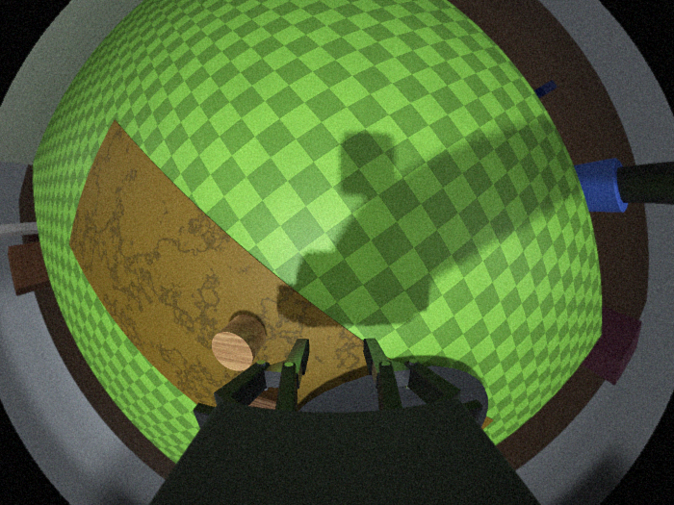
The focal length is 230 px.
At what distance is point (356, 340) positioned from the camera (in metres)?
0.180

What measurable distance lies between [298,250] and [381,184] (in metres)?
0.083

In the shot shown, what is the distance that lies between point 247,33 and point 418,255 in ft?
0.934

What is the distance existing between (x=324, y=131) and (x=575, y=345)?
45.2 centimetres

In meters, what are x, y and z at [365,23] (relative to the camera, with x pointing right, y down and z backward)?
(0.030, -0.234, -0.146)

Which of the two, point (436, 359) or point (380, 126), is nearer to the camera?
point (380, 126)

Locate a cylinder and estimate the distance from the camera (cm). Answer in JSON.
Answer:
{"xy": [239, 342], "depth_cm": 14.4}

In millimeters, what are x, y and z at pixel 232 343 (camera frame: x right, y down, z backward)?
(-76, 67, -144)

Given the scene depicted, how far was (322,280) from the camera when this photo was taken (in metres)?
0.176

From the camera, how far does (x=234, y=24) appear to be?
0.471ft

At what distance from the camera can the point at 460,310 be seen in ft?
0.589

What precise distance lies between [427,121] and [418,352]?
20.4cm

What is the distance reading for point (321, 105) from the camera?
0.523 feet

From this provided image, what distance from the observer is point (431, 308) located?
179 mm

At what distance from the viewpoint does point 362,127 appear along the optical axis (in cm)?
16.2

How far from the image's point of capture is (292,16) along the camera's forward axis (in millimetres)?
144

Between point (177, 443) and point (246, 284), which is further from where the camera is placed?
point (177, 443)
